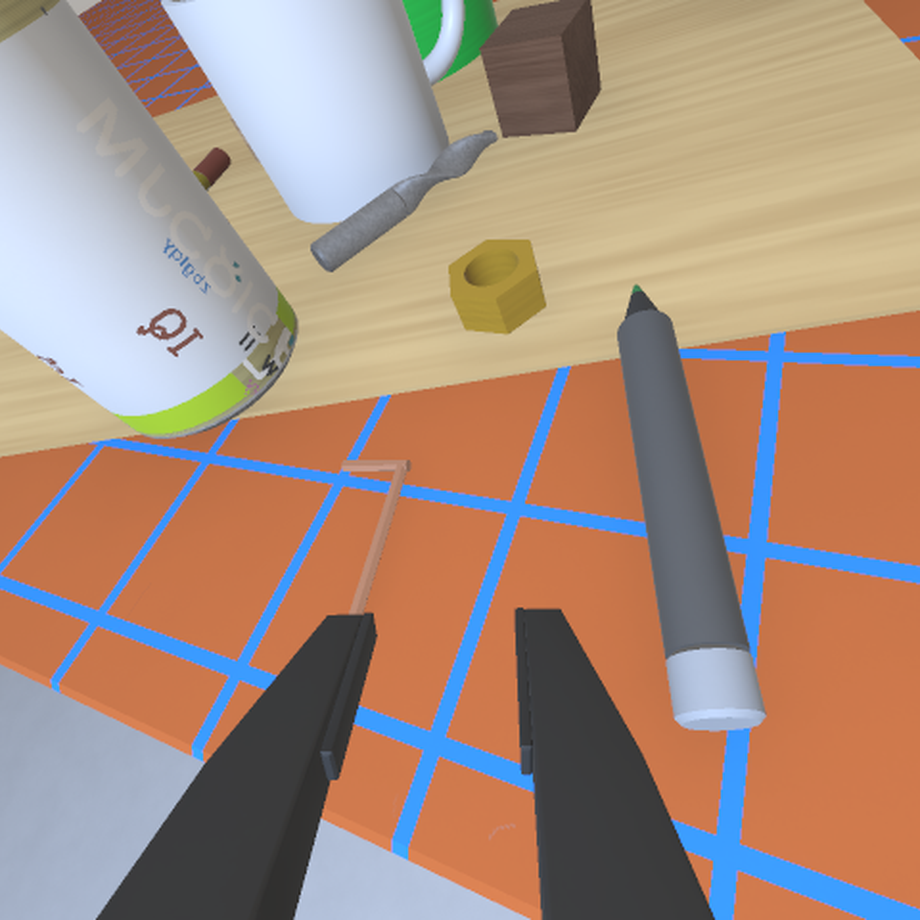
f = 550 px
[request] In the hand cam, gripper up or down to aim squarely at the mug? Reply in plain English.
[reply] In the picture, up.
[request] If the gripper moves 330 mm in the direction it points, is it still short of the block at [543, 68], or not?
[reply] no
[request] From the wrist cam's point of view, where is the block at [543, 68] relative to the gripper's aim, horizontally and vertically? Reply in plain English.
[reply] Correction is 25 mm to the right and 101 mm up.
[request] am i left of the marker
[reply] yes
[request] What's the camera's distance to point [230, 324]? Reply in plain English.
[reply] It's 157 mm away.
[request] What planar move lines the claw up with the can, no forward motion? Reply in plain English.
[reply] That's 86 mm to the left and 54 mm up.
